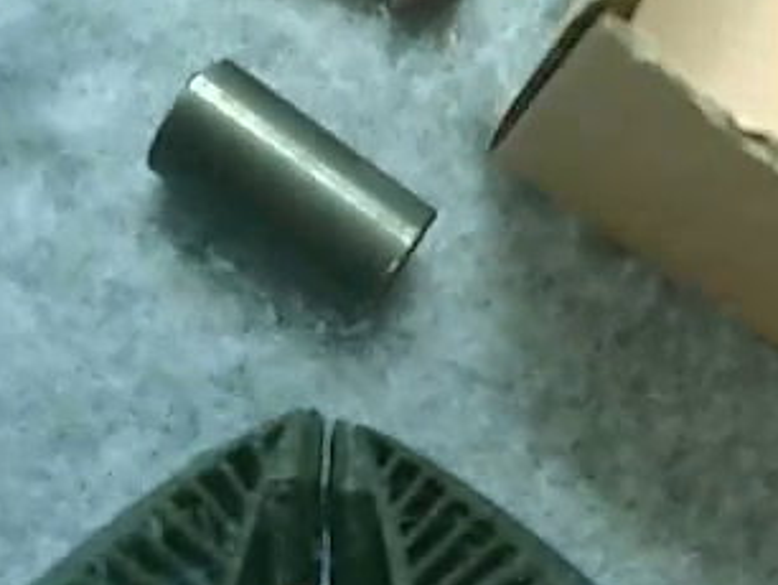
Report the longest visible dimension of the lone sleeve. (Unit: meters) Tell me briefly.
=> close to 0.035 meters
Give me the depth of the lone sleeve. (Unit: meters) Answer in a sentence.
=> It's roughly 0.139 meters from the lens.
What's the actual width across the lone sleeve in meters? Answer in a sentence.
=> I'd put it at 0.016 meters.
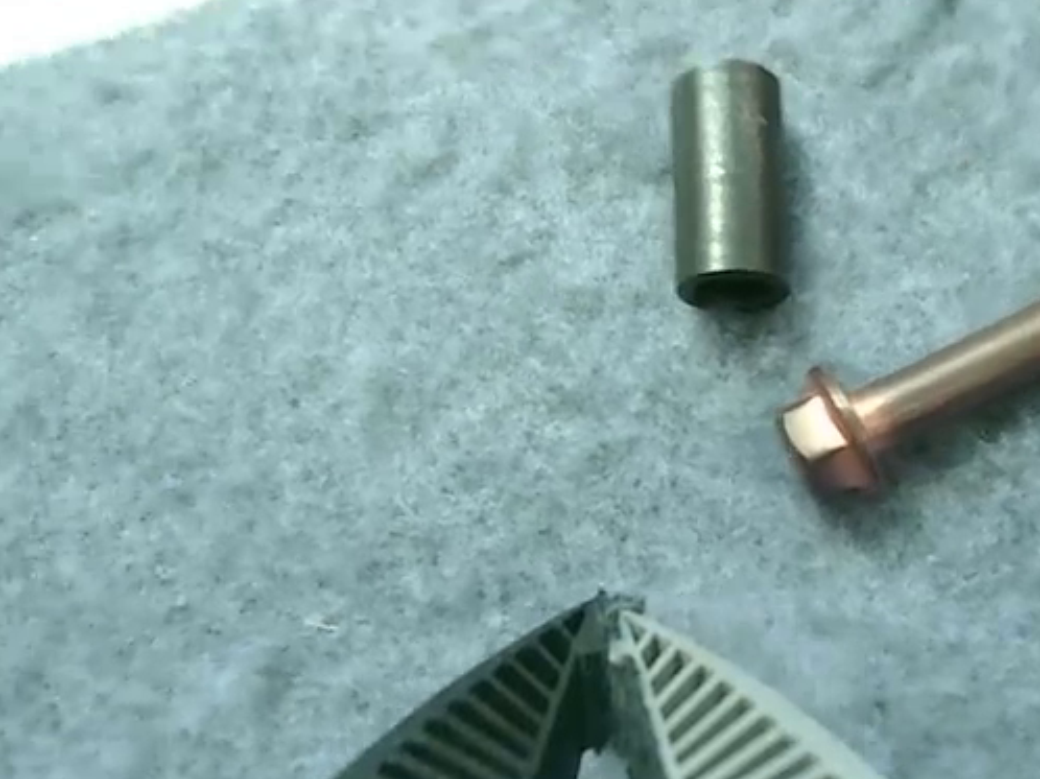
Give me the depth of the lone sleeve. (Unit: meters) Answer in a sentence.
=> It's roughly 0.139 meters from the lens.
